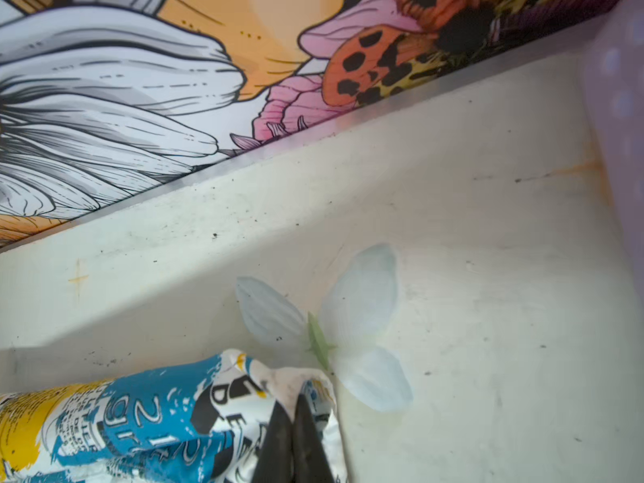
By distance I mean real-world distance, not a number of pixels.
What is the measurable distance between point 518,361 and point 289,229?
129 millimetres

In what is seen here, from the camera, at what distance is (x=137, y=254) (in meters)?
0.215

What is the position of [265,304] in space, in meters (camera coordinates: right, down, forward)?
(-0.038, 0.039, 0.171)

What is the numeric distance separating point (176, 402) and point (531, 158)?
192 mm

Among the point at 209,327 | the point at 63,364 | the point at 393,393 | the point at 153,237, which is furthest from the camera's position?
the point at 63,364

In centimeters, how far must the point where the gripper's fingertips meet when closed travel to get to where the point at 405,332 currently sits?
7.7

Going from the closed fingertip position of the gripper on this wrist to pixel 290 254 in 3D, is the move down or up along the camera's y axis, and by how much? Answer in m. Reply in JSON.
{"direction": "up", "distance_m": 0.047}

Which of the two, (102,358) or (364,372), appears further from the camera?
(102,358)

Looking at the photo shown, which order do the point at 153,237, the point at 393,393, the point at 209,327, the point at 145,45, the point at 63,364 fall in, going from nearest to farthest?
the point at 145,45, the point at 393,393, the point at 209,327, the point at 153,237, the point at 63,364

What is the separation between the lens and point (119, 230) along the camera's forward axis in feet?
0.740

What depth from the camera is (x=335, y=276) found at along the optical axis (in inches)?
6.24

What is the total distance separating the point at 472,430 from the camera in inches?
5.12

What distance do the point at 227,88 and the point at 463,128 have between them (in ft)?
0.405

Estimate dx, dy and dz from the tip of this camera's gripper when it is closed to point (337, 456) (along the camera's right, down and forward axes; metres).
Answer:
(0.020, 0.054, 0.052)

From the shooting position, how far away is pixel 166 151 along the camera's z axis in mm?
191

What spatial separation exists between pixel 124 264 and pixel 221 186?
118mm

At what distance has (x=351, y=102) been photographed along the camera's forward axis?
0.179 metres

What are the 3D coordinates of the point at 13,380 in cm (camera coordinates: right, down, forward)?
(-35.6, 14.9, 26.5)

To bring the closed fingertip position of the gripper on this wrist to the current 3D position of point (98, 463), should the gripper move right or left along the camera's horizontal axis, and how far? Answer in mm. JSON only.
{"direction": "left", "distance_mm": 113}

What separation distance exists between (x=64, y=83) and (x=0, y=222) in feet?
0.868

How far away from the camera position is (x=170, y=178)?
233mm

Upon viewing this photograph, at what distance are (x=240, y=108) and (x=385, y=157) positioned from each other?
3.55 inches

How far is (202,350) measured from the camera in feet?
0.603

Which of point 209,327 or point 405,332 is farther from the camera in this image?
point 209,327

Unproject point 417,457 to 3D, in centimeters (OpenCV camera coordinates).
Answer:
(4.7, 10.0, 13.5)

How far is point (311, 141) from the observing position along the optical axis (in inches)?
6.83

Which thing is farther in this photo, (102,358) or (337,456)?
(102,358)
